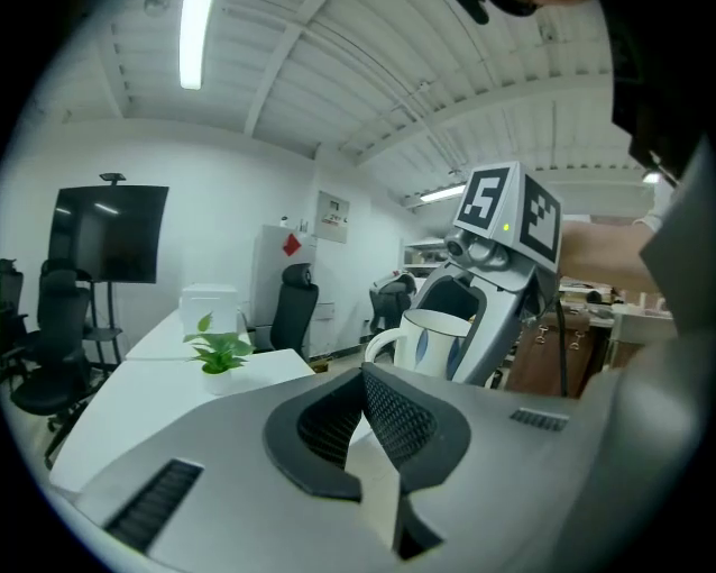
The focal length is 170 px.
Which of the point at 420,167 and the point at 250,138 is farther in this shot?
the point at 420,167

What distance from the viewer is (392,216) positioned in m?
2.959

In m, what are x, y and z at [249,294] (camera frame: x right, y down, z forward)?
(-1.126, 0.093, 1.587)

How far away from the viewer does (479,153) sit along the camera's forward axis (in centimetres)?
154.2

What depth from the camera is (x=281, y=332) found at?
114.4cm

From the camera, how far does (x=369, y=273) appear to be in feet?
8.226

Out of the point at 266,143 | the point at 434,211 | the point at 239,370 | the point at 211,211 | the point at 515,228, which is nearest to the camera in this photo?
the point at 515,228

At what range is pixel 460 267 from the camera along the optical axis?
15.8 cm

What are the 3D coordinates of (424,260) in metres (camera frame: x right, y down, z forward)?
(1.261, -0.497, 3.033)

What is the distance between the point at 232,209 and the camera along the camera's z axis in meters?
1.404

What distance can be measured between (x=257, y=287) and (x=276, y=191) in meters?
1.184

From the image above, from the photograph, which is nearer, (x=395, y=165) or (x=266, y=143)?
(x=266, y=143)

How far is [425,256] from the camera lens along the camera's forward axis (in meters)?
3.117

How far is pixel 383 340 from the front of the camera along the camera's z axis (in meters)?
0.146

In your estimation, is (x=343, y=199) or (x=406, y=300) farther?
(x=343, y=199)

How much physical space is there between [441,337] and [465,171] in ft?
9.973

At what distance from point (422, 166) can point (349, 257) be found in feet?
5.879

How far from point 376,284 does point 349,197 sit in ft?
4.694

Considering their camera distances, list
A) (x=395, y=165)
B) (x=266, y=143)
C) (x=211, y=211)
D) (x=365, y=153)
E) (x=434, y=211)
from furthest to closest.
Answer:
(x=434, y=211), (x=395, y=165), (x=365, y=153), (x=266, y=143), (x=211, y=211)

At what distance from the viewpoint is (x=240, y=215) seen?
4.804ft

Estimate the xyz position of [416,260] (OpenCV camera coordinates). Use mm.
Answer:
(1083, -484, 2976)

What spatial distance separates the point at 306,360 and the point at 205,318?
1.317 metres

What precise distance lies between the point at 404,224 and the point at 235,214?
9.542 ft
